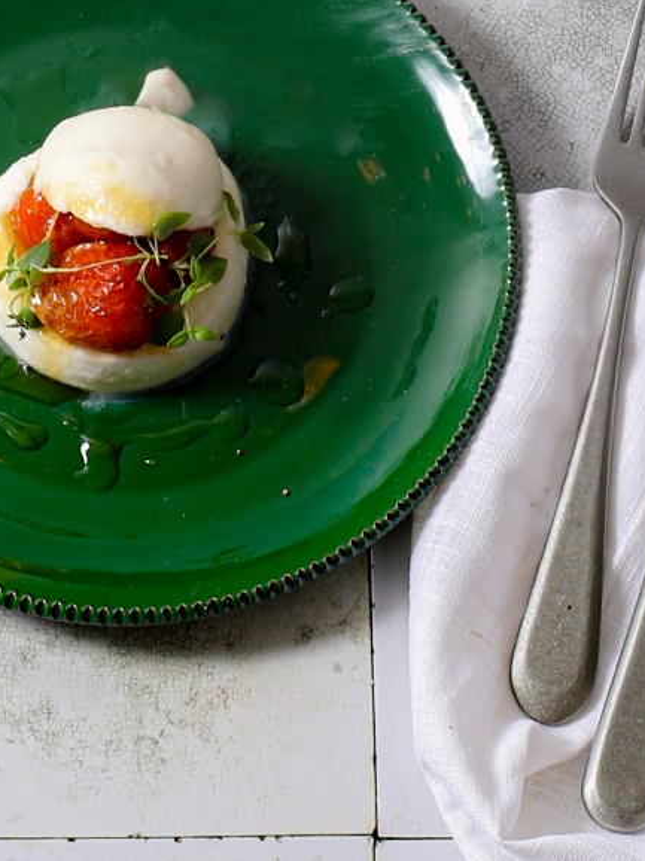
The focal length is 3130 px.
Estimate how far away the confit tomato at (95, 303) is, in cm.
82.2
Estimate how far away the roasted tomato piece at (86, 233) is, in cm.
82.7
